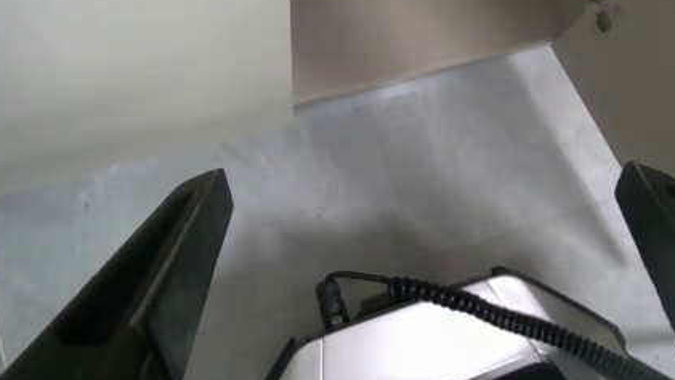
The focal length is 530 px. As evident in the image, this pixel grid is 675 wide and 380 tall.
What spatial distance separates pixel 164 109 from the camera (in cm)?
51.0

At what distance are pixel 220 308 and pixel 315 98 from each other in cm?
30.8

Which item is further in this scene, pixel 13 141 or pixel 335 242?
pixel 335 242

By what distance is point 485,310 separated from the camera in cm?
48.7

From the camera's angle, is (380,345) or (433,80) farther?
(433,80)

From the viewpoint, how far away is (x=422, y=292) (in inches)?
19.41

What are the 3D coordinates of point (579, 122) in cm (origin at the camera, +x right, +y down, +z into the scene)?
(38.6, -10.8, 80.2)

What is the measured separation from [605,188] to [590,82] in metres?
0.24

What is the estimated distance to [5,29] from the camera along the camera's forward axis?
32.9 cm

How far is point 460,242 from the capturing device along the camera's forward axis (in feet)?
2.48

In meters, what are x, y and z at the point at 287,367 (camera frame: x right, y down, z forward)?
(-0.046, 0.167, 0.490)

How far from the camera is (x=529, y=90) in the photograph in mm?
804

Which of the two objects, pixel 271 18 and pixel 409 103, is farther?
pixel 409 103

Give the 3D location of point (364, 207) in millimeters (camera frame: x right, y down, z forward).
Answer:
(40, 25, 747)

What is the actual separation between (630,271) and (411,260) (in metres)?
0.35

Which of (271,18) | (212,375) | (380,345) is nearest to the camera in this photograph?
(271,18)

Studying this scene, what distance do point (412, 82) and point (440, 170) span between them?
0.457ft

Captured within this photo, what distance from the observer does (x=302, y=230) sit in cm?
73.0

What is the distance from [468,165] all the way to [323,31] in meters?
0.31

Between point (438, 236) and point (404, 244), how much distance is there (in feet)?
0.17

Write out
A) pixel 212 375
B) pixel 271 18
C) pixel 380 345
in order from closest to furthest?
pixel 271 18, pixel 380 345, pixel 212 375

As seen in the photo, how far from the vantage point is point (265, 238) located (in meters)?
0.72

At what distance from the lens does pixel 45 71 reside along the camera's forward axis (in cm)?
38.6
